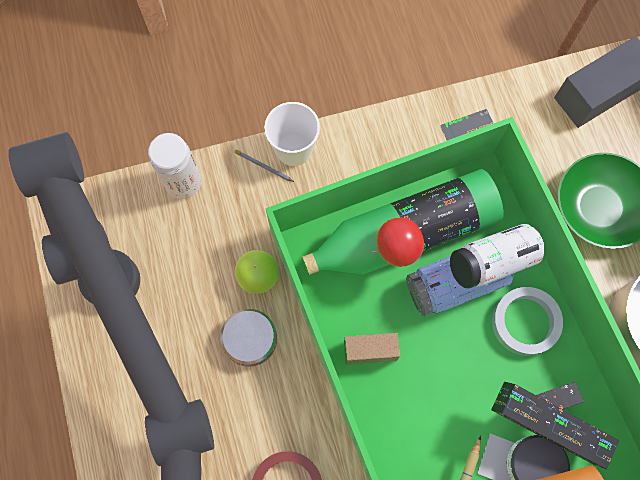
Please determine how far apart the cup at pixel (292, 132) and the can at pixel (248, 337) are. 354 mm
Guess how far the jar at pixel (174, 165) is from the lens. 1158 mm
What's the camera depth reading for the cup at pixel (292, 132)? 1313 mm
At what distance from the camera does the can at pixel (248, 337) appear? 1192 mm
